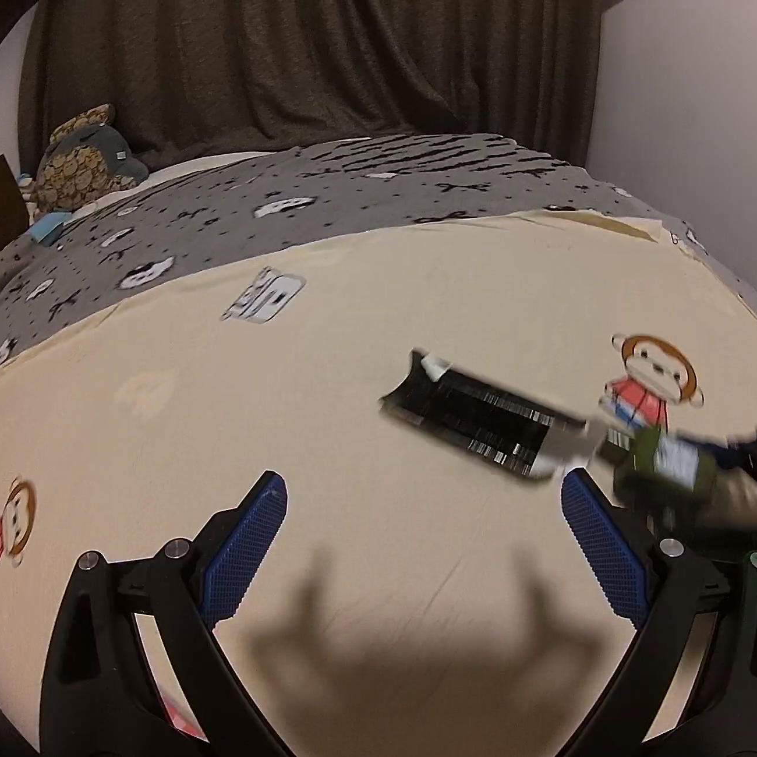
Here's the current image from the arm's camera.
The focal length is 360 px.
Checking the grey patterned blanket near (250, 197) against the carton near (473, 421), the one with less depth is the carton.
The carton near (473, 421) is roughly 0.045 metres across.
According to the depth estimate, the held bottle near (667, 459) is 0.170 metres from the camera.
